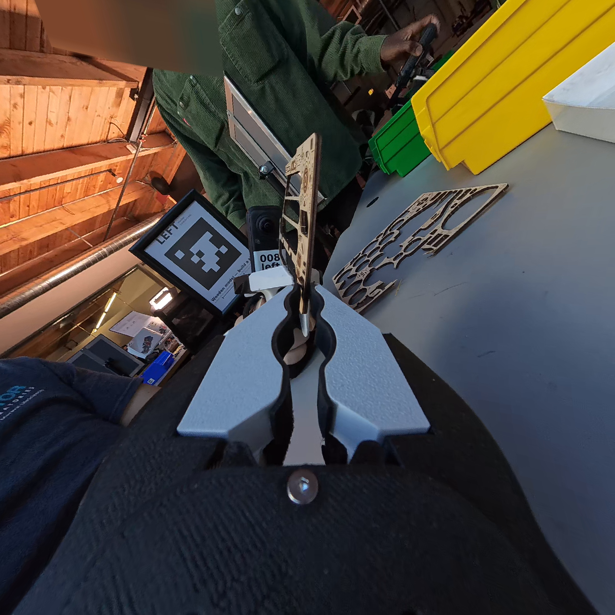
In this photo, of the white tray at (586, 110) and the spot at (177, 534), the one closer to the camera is the spot at (177, 534).
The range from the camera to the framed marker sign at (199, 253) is 75 cm.
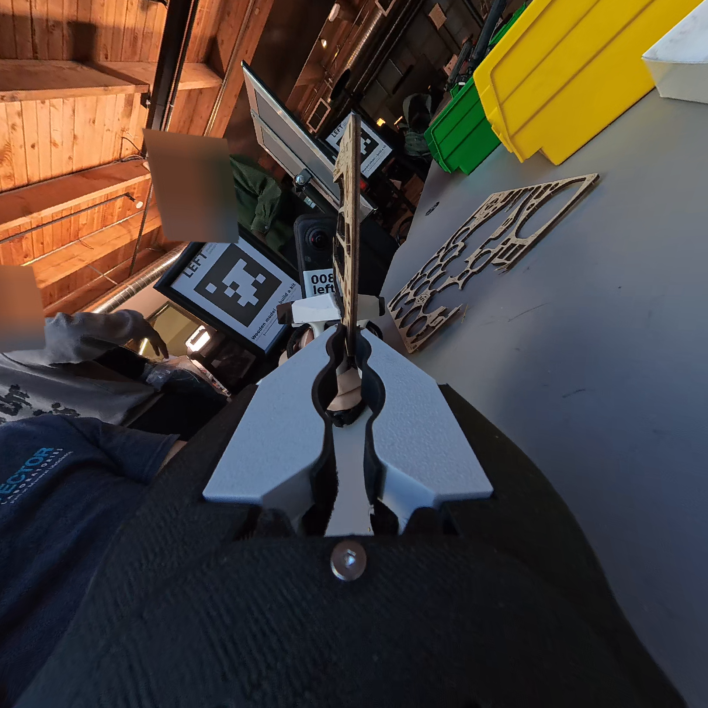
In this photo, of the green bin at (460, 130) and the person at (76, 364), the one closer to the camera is the green bin.
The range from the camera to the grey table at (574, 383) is 13 cm.
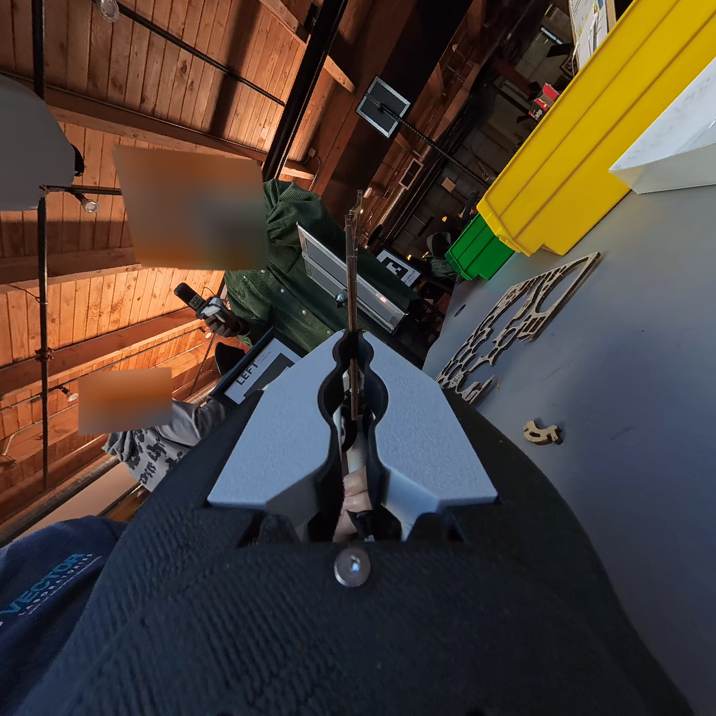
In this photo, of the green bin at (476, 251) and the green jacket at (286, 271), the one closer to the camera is the green bin.
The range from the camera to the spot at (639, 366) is 14 cm.
